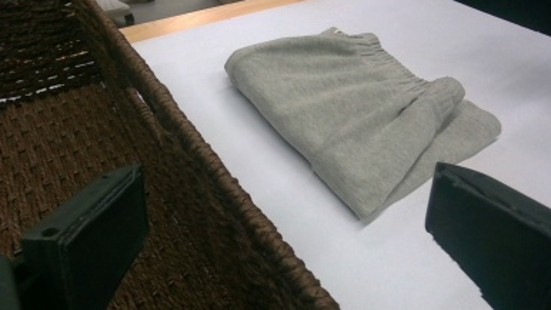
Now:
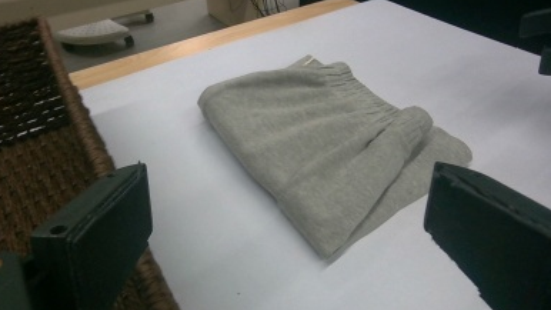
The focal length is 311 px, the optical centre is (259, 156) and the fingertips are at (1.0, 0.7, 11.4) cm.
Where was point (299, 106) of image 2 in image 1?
[329, 73]
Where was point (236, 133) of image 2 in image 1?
[268, 96]
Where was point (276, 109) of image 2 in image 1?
[306, 74]
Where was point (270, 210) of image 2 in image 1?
[304, 172]
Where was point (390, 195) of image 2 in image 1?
[423, 161]
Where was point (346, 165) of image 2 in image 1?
[380, 130]
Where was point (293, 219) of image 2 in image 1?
[328, 181]
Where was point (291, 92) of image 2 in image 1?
[321, 59]
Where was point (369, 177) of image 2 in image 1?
[404, 142]
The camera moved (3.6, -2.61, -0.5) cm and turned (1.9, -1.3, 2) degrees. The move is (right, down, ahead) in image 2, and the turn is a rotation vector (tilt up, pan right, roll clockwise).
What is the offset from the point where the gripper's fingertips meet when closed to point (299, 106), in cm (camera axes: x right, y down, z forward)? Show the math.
In image 1: (329, 73)
Lens distortion: small
With the camera's turn undone = (329, 73) rotated by (-1.9, 1.3, -2) degrees = (333, 81)
Shift in x = 333 - 299 = 34 px
Pixels from centre = 333 - 259 = 74 px
Depth = (focal length · move right - pixels from centre · move ahead) / shift = (311 · 3.6 - 74 · (-0.5)) / 34 = (1119.6 - (-37)) / 34 = 1156.6 / 34 = 34.0 cm
Right of the camera = (x - centre x) · depth / focal length = (299 - 259) · 34.0 / 311 = 4.4 cm
Down from the camera = (y - centre y) · depth / focal length = (106 - 156) · 34.0 / 311 = -5.5 cm
From the fingertips = (right, down, depth) - fingertips = (4.4, -5.5, 34.0) - (1.0, 0.7, 11.4) = (3.4, -6.2, 22.6) cm
Between the fingers? no
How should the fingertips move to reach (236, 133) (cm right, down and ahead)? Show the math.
In image 1: (268, 96)
Lens distortion: small
With the camera's turn undone = (268, 96) rotated by (-1.9, 1.3, -2) degrees = (273, 106)
Shift in x = 273 - 236 = 37 px
Pixels from centre = 273 - 259 = 14 px
Depth = (focal length · move right - pixels from centre · move ahead) / shift = (311 · 3.6 - 14 · (-0.5)) / 37 = (1119.6 - (-7)) / 37 = 1126.6 / 37 = 30.4 cm
Right of the camera = (x - centre x) · depth / focal length = (236 - 259) · 30.4 / 311 = -2.2 cm
Down from the camera = (y - centre y) · depth / focal length = (133 - 156) · 30.4 / 311 = -2.2 cm
From the fingertips = (right, down, depth) - fingertips = (-2.2, -2.2, 30.4) - (1.0, 0.7, 11.4) = (-3.2, -2.9, 19.0) cm
Between the fingers? no
